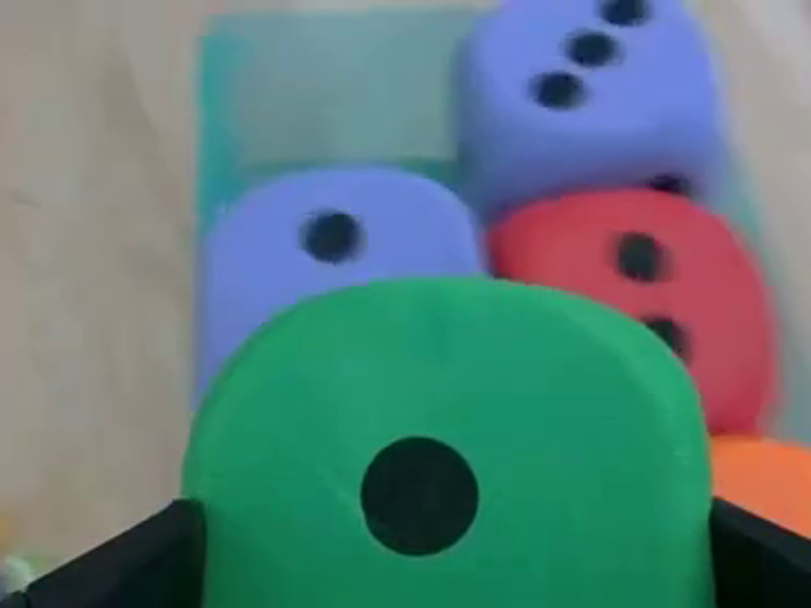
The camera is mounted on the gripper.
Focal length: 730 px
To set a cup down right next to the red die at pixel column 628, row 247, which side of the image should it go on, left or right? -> right
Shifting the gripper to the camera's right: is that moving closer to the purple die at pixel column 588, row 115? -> yes
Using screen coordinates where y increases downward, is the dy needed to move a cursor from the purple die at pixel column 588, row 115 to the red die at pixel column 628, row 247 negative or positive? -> positive
